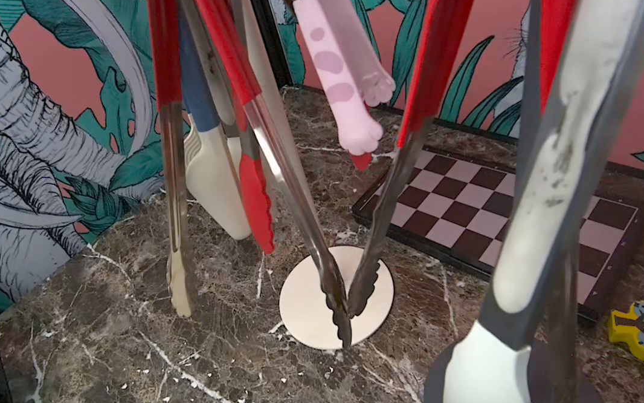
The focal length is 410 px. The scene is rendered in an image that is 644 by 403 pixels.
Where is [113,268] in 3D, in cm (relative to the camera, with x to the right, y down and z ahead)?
(-34.7, 10.6, 63.2)

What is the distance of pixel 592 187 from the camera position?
0.113 metres

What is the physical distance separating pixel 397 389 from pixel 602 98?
1.167 feet

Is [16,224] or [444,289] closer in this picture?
[444,289]

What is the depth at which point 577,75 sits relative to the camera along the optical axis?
108 millimetres

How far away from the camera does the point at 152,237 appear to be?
0.665 m

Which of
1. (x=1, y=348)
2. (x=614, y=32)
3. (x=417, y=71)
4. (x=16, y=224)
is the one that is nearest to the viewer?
(x=614, y=32)

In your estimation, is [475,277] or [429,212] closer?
[475,277]

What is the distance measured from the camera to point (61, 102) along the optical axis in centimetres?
64.9

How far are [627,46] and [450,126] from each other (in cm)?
59.3

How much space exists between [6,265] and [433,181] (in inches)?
28.43

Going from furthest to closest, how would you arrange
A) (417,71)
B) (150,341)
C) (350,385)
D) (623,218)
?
(150,341) → (623,218) → (350,385) → (417,71)

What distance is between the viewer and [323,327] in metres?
0.465

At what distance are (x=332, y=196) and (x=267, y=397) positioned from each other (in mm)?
295

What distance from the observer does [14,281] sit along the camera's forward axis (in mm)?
676

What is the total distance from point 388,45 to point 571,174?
0.644 metres

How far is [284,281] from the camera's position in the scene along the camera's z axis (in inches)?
20.71

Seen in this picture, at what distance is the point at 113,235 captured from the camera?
696 mm

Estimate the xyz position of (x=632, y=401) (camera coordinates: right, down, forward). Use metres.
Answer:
(0.256, 0.157, 0.355)

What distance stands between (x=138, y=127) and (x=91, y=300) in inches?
12.53

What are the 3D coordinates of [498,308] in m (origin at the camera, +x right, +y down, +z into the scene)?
(0.057, 0.033, 0.138)

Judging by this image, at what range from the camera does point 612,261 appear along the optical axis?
1.367 feet

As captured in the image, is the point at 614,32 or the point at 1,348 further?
the point at 1,348
